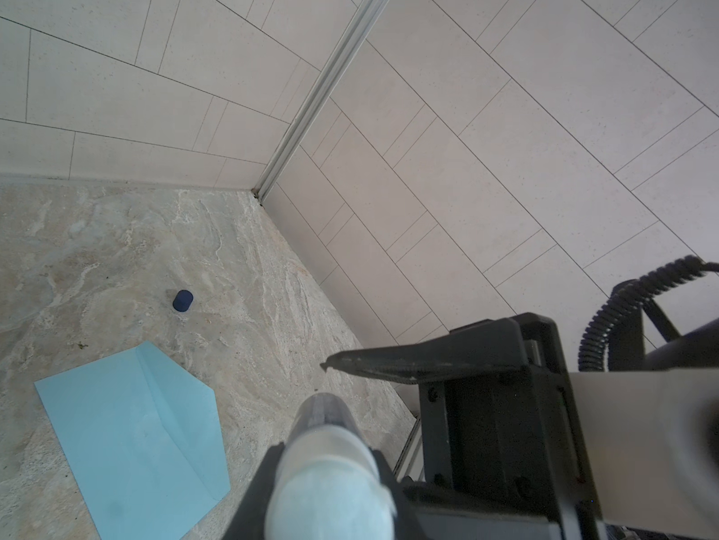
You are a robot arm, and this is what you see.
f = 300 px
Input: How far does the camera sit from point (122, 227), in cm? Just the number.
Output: 47.0
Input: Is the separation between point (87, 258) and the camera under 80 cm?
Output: yep
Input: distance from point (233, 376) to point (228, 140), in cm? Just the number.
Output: 50.3
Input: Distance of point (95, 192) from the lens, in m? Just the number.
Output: 0.475
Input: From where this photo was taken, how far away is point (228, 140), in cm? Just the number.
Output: 67.5
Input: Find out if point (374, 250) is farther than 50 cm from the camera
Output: yep
